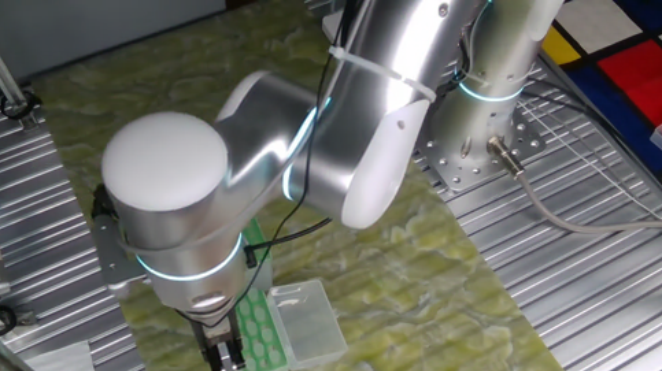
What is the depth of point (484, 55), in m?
1.006
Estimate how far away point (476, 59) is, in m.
1.022
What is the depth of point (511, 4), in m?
0.906
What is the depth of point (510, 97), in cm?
108.4
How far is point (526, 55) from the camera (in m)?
0.997
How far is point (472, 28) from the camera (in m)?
1.020
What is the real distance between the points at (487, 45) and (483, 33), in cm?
2.0
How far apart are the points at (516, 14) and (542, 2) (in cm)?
4.7
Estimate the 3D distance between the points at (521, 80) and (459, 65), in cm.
10.5
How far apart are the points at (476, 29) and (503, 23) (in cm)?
6.4
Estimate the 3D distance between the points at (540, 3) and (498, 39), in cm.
10.0
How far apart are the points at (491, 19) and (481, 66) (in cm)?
8.2
